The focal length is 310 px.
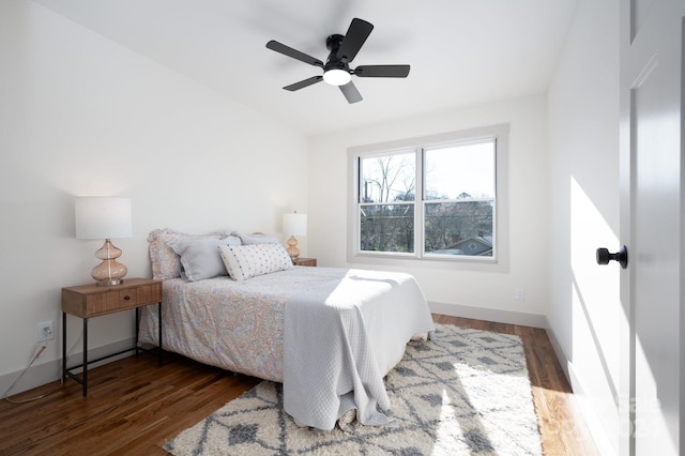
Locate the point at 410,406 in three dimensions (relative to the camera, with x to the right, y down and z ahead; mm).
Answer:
(409, 1073, 1896)

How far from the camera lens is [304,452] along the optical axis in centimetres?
151

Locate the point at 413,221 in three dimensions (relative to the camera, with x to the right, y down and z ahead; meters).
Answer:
(0.97, -0.09, 4.30)

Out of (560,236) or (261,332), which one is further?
(560,236)

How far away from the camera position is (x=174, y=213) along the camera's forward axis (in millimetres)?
3080

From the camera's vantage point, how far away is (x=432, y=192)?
4.19m

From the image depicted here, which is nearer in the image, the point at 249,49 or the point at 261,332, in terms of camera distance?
the point at 261,332

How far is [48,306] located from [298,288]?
178cm

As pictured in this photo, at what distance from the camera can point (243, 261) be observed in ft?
9.04

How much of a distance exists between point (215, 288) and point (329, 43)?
2.09m

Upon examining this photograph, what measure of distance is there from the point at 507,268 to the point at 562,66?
6.82ft

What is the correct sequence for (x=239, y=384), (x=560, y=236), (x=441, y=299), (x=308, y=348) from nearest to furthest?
(x=308, y=348)
(x=239, y=384)
(x=560, y=236)
(x=441, y=299)

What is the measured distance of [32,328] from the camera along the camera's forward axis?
2176mm

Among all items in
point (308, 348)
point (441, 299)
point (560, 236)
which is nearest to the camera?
point (308, 348)

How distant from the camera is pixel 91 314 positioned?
2078 mm

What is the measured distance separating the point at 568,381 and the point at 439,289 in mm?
1888

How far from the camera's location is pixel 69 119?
2.36 meters

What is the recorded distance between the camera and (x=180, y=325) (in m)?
2.48

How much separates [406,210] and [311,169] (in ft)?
5.48

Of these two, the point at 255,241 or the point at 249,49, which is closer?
the point at 249,49

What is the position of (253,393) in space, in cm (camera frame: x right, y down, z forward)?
(-59, 108, 206)

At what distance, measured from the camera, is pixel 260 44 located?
8.57 ft

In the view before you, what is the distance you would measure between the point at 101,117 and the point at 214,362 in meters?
2.14
